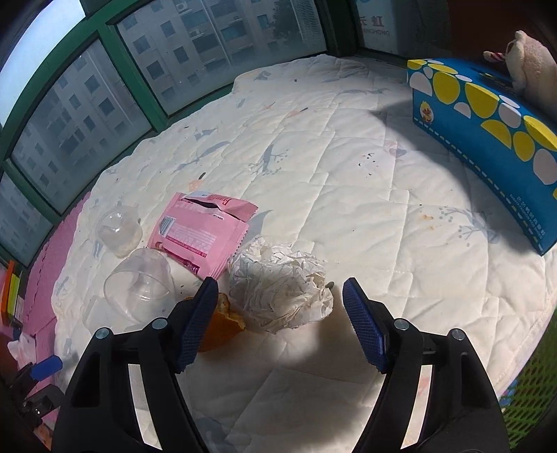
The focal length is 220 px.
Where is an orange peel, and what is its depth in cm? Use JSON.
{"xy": [222, 324], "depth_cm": 12.5}
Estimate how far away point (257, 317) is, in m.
0.10
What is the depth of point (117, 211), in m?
0.20
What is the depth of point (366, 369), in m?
0.10
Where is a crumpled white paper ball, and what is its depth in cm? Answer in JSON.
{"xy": [281, 288], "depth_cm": 10.1}
